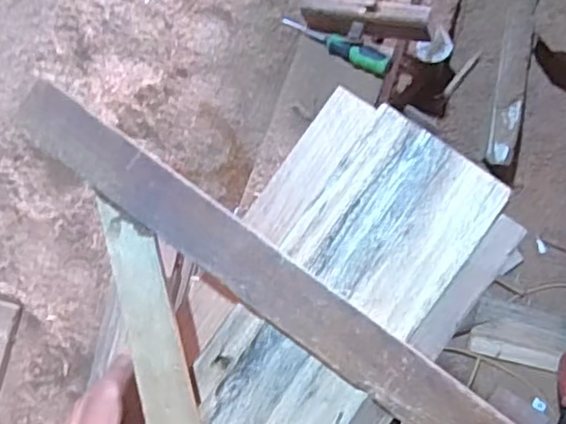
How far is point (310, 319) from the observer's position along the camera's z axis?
38.0 centimetres

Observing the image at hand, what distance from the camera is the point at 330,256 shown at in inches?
15.63

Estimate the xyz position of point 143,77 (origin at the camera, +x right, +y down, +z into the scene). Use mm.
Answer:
(-281, -272, 1330)

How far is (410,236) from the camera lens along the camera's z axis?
0.388m

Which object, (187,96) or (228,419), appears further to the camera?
(187,96)

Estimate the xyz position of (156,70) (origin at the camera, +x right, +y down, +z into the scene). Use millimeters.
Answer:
(-255, -285, 1325)

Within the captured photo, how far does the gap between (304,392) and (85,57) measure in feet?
3.770

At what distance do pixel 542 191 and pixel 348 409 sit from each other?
87.3cm

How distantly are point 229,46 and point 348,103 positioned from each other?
35.29 inches

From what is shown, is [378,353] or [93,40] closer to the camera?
[378,353]

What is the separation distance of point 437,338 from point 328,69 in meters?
0.642

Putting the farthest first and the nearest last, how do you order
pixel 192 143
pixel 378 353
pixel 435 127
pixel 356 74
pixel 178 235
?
pixel 192 143, pixel 435 127, pixel 356 74, pixel 178 235, pixel 378 353

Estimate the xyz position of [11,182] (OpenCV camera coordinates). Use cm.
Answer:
(-56.9, -6.1, 138.7)

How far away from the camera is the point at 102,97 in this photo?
4.429ft

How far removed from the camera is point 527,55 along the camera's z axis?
100.7 centimetres

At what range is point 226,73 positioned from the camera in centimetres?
129.0

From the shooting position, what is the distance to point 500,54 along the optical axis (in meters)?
1.012

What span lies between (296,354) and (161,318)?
89mm

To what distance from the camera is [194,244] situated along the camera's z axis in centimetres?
40.6

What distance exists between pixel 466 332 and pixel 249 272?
2.838 ft

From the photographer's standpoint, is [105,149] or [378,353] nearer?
[378,353]

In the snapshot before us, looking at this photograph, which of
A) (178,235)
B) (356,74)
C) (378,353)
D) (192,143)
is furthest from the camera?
(192,143)

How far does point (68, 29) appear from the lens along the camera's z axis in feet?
4.516
